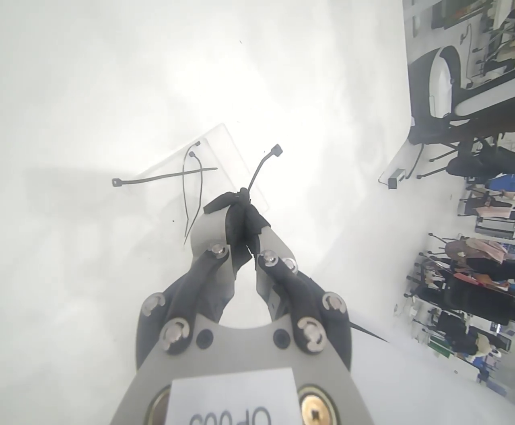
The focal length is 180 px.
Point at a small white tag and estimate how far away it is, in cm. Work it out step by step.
Location: (260, 397)
Endpoints: (170, 396), (297, 396)
Span in pixels = 297 - 170 = 127 px
Physical span ≈ 3.4 cm
Depth = focal length * physical span / span in pixels = 180 * 3.4 / 127 = 4.8 cm
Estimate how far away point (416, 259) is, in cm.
299.5
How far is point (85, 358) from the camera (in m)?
0.154
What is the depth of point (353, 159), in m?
0.340
